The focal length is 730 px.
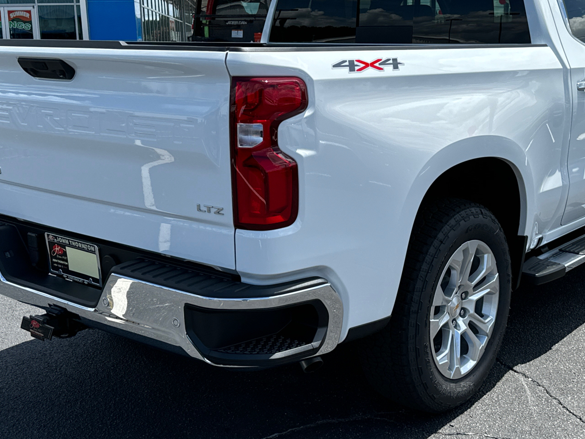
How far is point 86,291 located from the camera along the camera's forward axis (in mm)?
2914

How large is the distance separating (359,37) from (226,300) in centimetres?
243

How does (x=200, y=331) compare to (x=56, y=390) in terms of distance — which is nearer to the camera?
(x=200, y=331)

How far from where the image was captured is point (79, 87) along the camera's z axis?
108 inches

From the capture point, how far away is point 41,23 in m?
25.4

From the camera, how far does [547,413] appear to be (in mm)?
3199

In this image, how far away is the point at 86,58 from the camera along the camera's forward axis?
2657 mm

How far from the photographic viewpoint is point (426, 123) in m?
2.76

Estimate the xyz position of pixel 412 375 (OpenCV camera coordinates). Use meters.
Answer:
(0.48, 0.63, 2.93)

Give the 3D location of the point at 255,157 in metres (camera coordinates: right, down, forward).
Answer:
(-0.12, -0.20, 2.30)

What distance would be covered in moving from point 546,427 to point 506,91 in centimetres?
146

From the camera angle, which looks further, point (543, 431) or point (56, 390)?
point (56, 390)

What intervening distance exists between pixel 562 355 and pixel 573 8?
1872 mm

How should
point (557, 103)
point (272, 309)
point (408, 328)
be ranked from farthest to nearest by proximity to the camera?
point (557, 103) → point (408, 328) → point (272, 309)

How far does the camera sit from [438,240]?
290cm

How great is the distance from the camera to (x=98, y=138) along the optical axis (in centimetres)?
271

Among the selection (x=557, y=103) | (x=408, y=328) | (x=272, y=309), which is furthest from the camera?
(x=557, y=103)

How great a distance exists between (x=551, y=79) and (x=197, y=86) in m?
1.90

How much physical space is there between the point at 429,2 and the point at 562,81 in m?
0.92

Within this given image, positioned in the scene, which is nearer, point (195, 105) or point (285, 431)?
point (195, 105)

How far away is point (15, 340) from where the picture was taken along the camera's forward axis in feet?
13.8

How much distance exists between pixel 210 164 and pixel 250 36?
5475mm

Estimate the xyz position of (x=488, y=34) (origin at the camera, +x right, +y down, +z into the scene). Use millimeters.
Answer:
(1046, -988, 3797)
